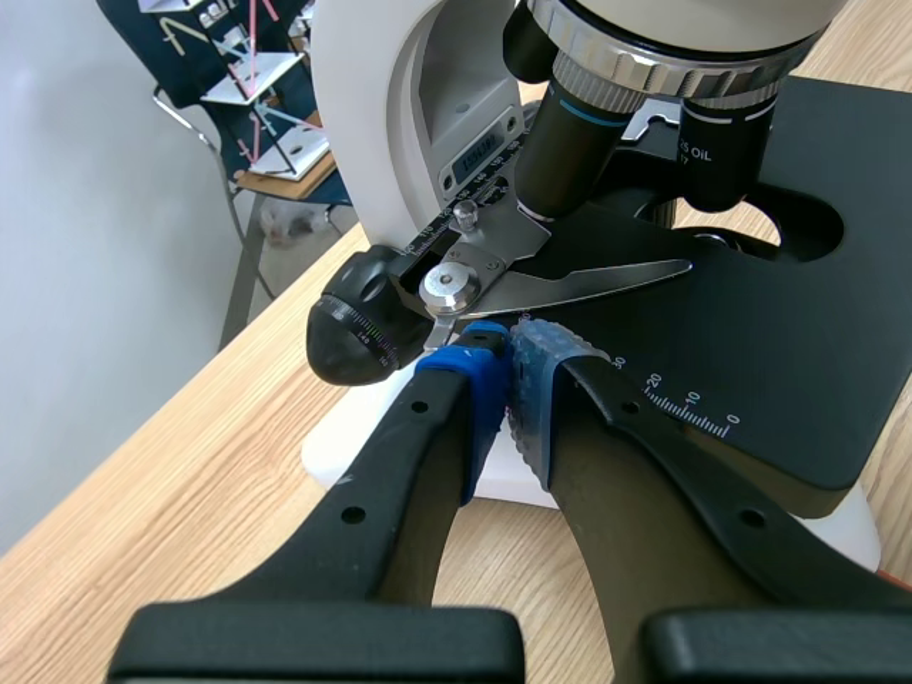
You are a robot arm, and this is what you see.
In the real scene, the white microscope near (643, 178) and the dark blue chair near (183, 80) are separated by 1152 mm, point to point.
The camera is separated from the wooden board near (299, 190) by 1069 mm.
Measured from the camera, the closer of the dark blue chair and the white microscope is the white microscope.
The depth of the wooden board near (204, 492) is 377 mm.
